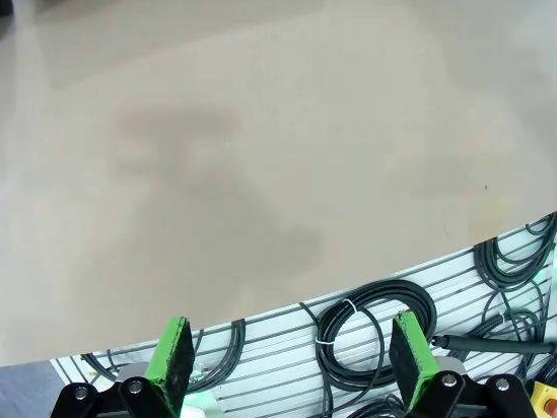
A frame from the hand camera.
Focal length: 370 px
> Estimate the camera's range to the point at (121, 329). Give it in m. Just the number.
0.288
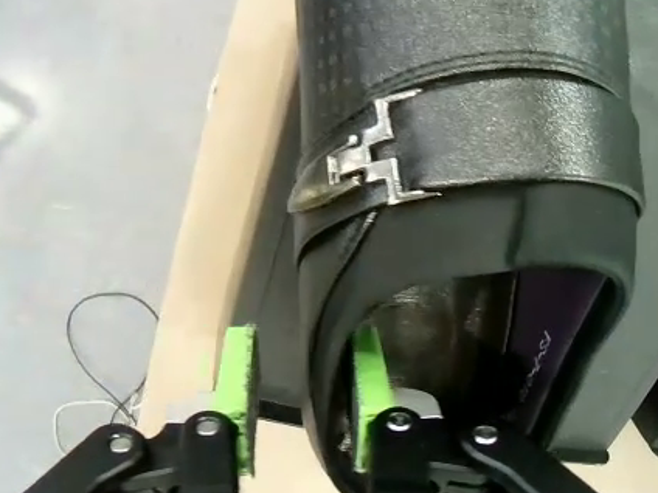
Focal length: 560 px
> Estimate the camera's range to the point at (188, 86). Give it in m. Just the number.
1.019
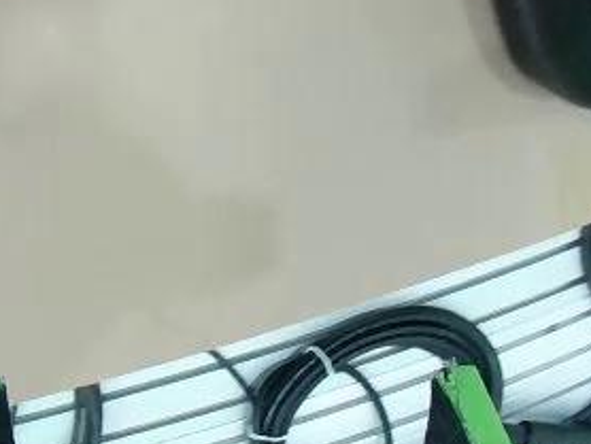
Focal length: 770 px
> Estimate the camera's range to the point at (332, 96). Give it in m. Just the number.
0.289
